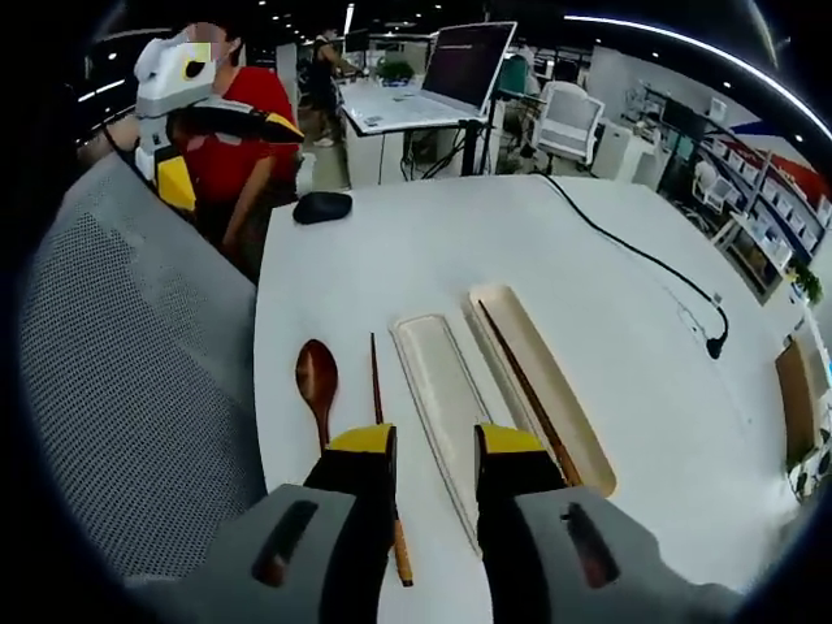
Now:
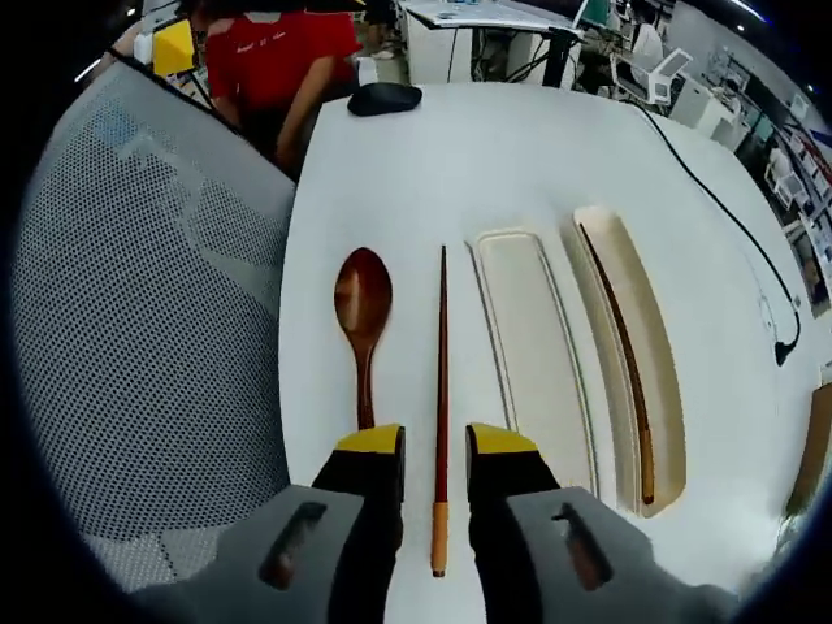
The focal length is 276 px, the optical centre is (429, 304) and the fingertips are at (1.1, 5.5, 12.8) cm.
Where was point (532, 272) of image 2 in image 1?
[440, 345]
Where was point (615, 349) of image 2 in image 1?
[517, 393]
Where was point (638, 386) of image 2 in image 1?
[545, 416]
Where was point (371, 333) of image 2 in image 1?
[325, 400]
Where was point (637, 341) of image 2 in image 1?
[537, 382]
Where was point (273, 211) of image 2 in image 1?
[237, 308]
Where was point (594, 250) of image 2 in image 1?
[491, 318]
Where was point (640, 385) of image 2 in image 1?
[546, 415]
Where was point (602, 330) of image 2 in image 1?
[505, 381]
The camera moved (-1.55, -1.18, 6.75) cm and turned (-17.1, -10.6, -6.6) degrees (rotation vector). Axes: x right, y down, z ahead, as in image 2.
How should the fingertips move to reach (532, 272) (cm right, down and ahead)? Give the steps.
In image 1: (440, 345)
Lens distortion: too large to triangulate
Depth by eye ≈ 19.1 cm
Right of the camera ≈ 7.5 cm
Down from the camera ≈ -2.3 cm
Offset = (right, down, depth) − fingertips = (7.5, -2.3, 19.1) − (1.1, 5.5, 12.8) = (6.4, -7.8, 6.3) cm
Is that point where the fingertips would close? no
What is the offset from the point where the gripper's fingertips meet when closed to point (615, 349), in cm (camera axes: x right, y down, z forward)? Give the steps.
In image 1: (517, 393)
Lens distortion: too large to triangulate
Depth by eye ≈ 15.9 cm
Right of the camera ≈ 13.0 cm
Down from the camera ≈ 3.1 cm
Offset = (right, down, depth) − fingertips = (13.0, 3.1, 15.9) − (1.1, 5.5, 12.8) = (11.9, -2.4, 3.1) cm
Is that point where the fingertips would close? no
